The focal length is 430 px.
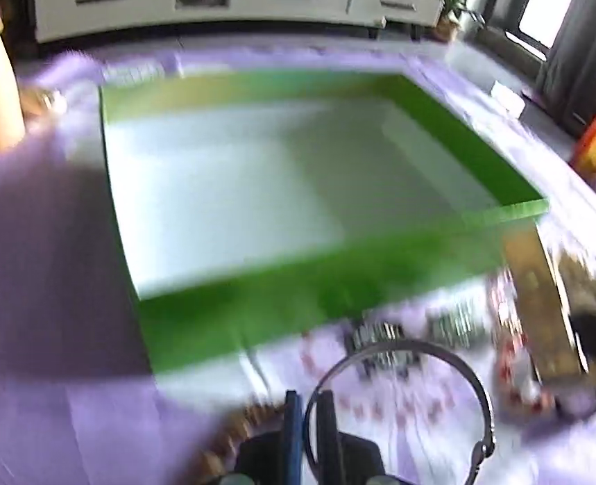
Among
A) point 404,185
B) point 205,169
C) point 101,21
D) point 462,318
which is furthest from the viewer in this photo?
point 101,21

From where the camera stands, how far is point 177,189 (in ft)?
1.048

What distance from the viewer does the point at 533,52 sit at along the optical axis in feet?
7.764

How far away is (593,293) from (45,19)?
6.305ft

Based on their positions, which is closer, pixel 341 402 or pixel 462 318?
pixel 341 402

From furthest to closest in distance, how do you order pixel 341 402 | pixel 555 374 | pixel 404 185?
pixel 404 185 > pixel 341 402 > pixel 555 374

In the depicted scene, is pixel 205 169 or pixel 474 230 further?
pixel 205 169

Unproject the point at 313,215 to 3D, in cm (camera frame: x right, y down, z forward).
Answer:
(1.1, -2.1, 32.2)

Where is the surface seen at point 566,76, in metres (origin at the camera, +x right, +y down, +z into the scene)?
(1.483, -0.980, 1.923)

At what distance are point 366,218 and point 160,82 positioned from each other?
0.193 meters

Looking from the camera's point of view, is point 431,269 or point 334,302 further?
point 431,269

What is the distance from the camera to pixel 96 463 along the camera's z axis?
0.171 metres

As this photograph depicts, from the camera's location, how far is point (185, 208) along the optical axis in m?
0.307

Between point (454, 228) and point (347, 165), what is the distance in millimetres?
169

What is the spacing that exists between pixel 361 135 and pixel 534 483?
34.5cm

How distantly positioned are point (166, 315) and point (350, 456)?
0.376ft

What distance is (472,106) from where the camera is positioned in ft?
1.837

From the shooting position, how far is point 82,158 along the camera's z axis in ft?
1.101

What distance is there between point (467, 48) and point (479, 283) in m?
2.778

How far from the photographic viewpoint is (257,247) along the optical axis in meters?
0.289

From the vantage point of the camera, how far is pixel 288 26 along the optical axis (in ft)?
6.329

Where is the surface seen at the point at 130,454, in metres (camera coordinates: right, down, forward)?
(-0.083, 0.101, 0.178)

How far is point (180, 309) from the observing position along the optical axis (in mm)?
177
